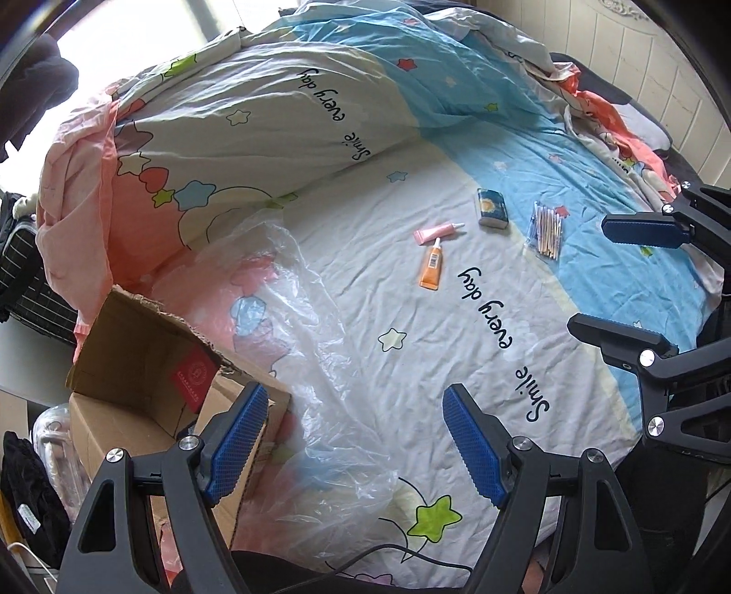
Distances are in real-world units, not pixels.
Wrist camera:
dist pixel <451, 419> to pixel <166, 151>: 0.47m
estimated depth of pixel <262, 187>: 0.41m
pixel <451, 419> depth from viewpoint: 0.11m
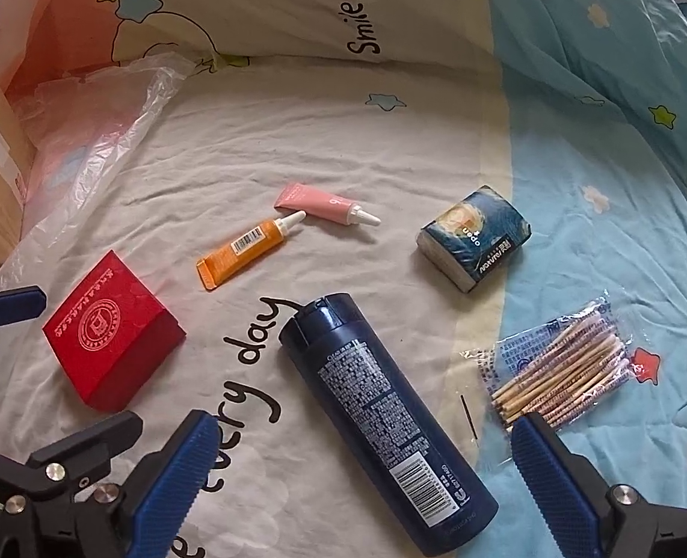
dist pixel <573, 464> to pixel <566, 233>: 0.20m
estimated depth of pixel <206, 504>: 0.15m
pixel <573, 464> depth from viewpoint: 0.07m
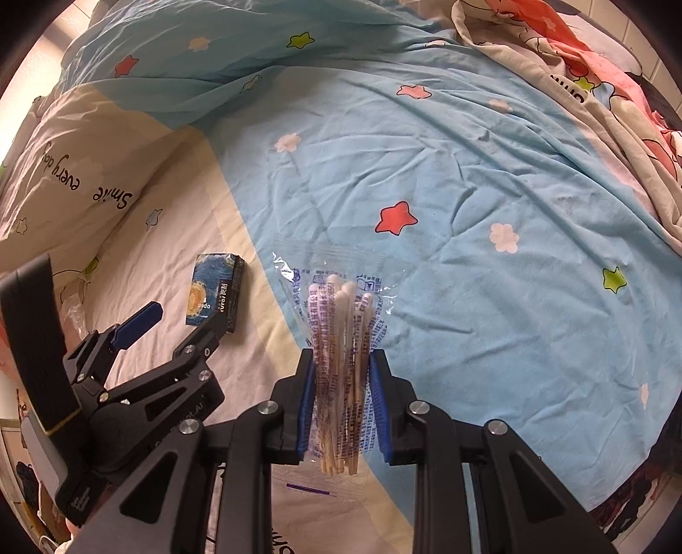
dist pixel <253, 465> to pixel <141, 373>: 0.28m
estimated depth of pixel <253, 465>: 0.05m
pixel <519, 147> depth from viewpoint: 0.17m
